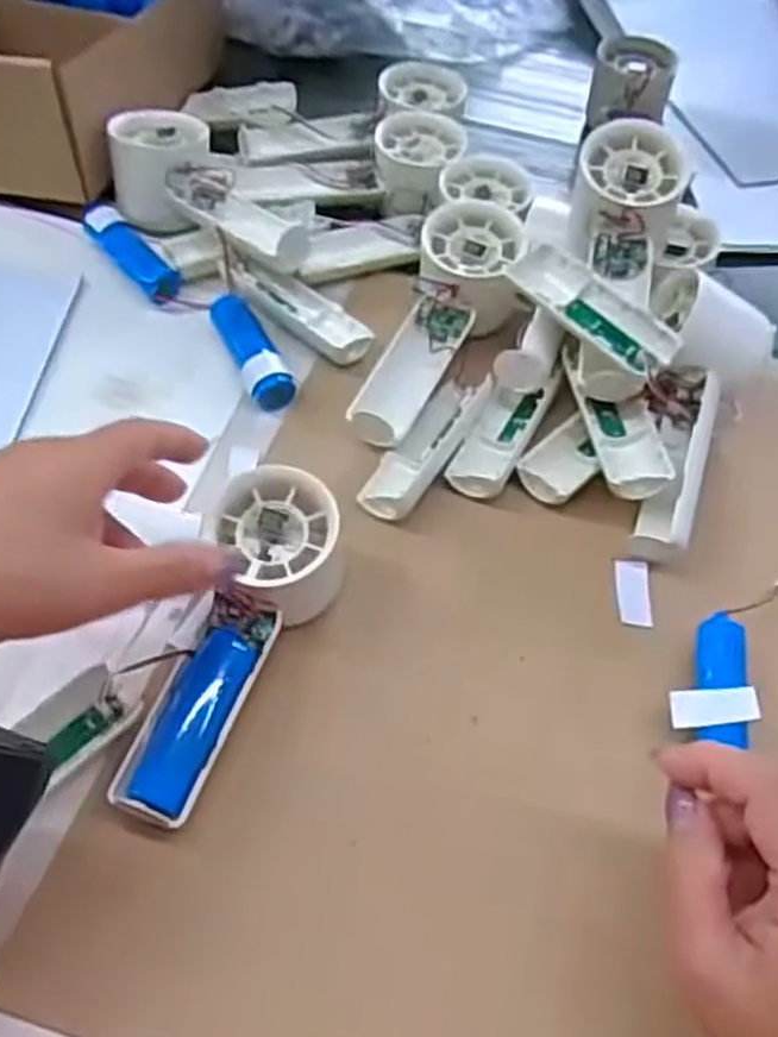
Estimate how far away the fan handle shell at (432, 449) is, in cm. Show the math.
Opposite edges: (484, 378), (378, 519)
Physical span ≈ 9.0 cm
Apparent span = √((484 − 378)² + (519 − 378)²) = 176 px
Focal length ≈ 930 px
Depth = focal length × physical span ÷ apparent span = 930 × 9.0 ÷ 176 = 47.6 cm
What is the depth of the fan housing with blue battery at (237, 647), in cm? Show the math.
Opposite edges: (304, 469), (164, 829)
Physical span ≈ 16.5 cm
Apparent span = √((304 − 164)² + (829 − 469)²) = 386 px
Depth = focal length × physical span ÷ apparent span = 930 × 16.5 ÷ 386 = 39.8 cm
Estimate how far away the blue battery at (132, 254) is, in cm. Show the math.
Opposite edges: (88, 210), (175, 297)
Physical span ≈ 7.2 cm
Apparent span = √((175 − 88)² + (297 − 210)²) = 123 px
Depth = focal length × physical span ÷ apparent span = 930 × 7.2 ÷ 123 = 54.4 cm
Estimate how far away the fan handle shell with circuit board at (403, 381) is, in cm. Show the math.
Opposite edges: (455, 300), (364, 442)
Physical span ≈ 9.0 cm
Apparent span = √((455 − 364)² + (442 − 300)²) = 169 px
Depth = focal length × physical span ÷ apparent span = 930 × 9.0 ÷ 169 = 49.5 cm
